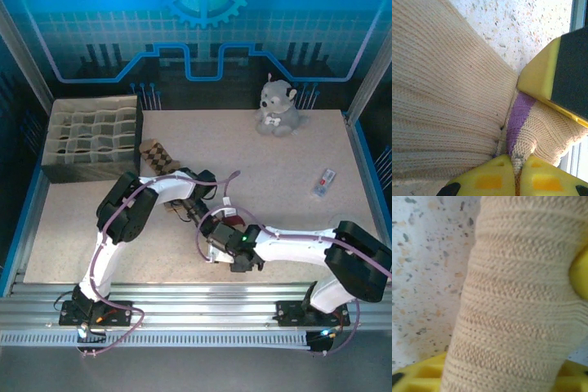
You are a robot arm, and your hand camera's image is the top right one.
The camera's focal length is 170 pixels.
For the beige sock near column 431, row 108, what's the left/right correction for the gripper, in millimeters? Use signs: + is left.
+40
